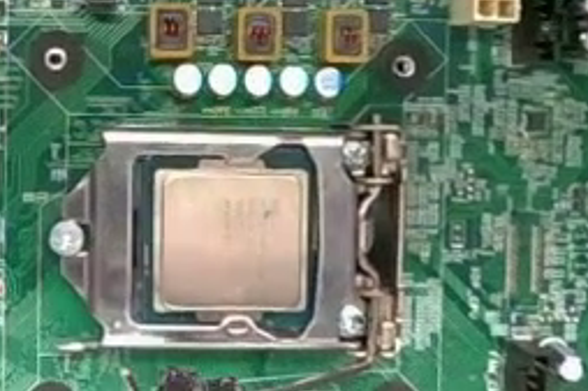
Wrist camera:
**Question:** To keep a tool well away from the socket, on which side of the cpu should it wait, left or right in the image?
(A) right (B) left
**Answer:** A

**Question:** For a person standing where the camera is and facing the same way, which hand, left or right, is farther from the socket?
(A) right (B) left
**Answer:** A

